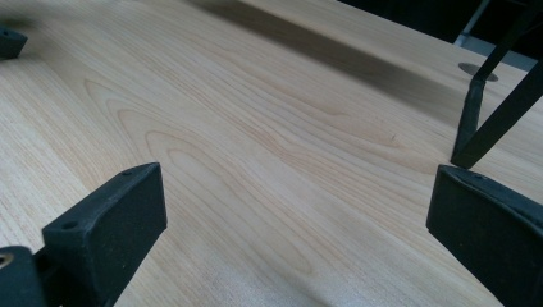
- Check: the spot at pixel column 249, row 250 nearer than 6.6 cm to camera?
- no
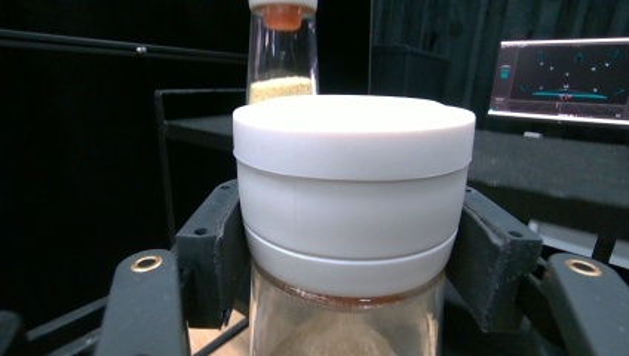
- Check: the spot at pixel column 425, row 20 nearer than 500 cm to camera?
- yes
